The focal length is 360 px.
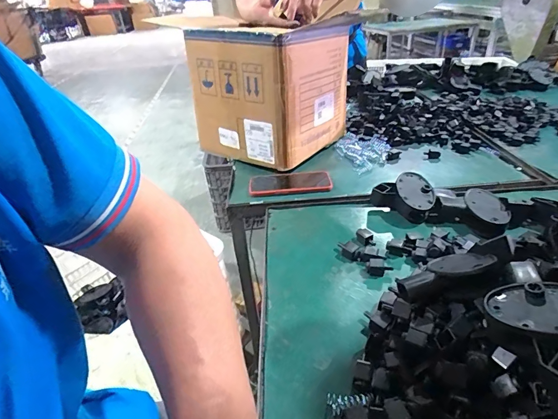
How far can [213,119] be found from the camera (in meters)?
0.806

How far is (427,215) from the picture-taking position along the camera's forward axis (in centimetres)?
59.6

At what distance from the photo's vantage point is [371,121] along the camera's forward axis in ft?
3.111

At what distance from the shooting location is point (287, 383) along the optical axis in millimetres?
375

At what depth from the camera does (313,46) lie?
68.7cm

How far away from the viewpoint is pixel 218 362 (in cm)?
23.3

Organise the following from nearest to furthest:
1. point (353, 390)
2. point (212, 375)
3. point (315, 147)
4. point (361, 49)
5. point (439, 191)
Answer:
point (212, 375) < point (353, 390) < point (439, 191) < point (315, 147) < point (361, 49)

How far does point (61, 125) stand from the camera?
8.98 inches

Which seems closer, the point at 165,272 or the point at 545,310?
the point at 165,272

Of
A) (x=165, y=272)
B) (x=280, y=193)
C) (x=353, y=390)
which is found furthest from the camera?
(x=280, y=193)

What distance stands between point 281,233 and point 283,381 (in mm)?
249

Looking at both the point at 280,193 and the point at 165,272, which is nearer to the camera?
the point at 165,272

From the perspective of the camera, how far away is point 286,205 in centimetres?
65.7

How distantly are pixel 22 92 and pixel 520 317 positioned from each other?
0.391m

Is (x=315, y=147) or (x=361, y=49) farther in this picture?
(x=361, y=49)

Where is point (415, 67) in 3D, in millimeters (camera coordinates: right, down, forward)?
(468, -484, 1187)

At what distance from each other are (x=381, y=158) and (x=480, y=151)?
0.221 m

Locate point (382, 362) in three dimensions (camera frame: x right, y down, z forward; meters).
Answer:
(0.107, 0.158, 0.362)

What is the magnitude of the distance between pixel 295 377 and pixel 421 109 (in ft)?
2.726

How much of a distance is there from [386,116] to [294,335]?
0.711 m

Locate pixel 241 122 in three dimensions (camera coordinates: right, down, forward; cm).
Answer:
(-7.6, -18.4, 76.5)

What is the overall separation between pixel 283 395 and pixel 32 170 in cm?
29.7

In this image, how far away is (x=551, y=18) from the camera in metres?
1.570
